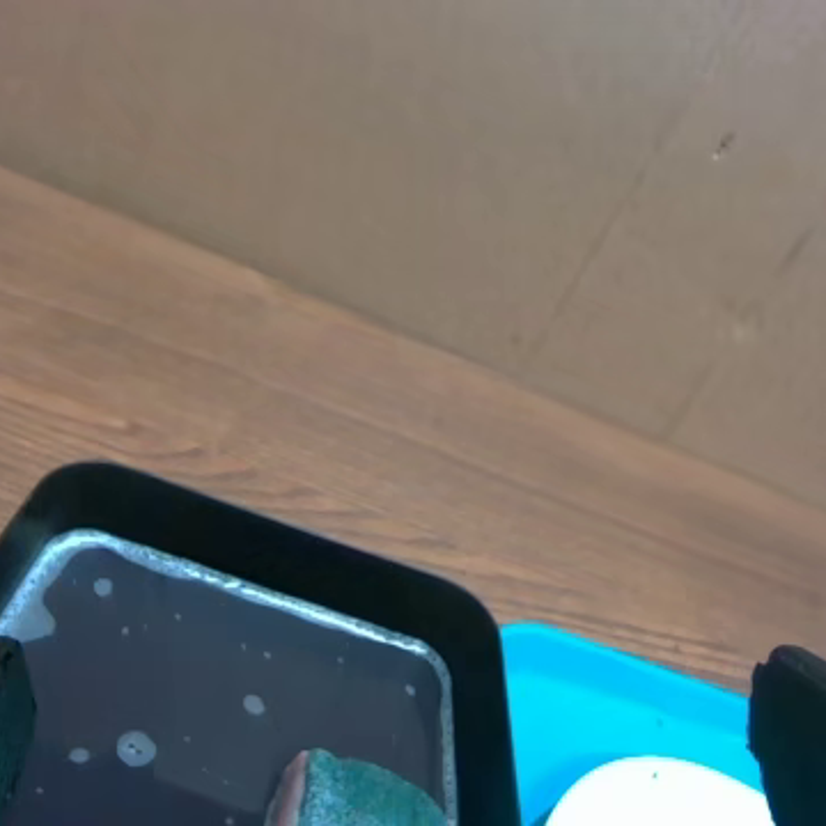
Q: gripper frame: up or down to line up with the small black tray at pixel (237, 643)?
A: down
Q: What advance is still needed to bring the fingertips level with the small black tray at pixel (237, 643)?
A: 0.150 m
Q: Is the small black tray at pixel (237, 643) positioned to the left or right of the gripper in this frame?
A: left
